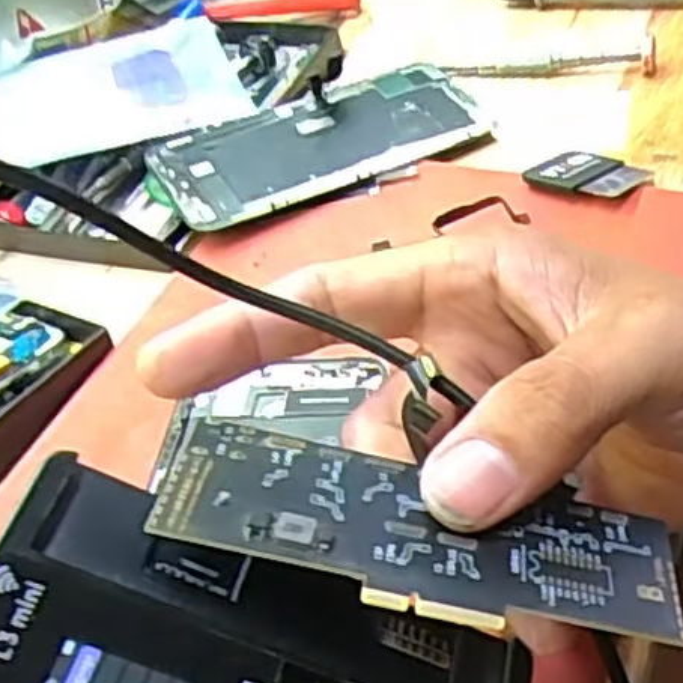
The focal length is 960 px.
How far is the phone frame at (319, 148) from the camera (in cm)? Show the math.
Opposite edges: (159, 198), (471, 98)
True span ≈ 13.7 cm
Span in the image = √((471 − 159)² + (198 − 98)²) = 328 px
Distance from the camera = focal length × true span ÷ span in the image = 960 × 13.7 ÷ 328 = 40.1 cm
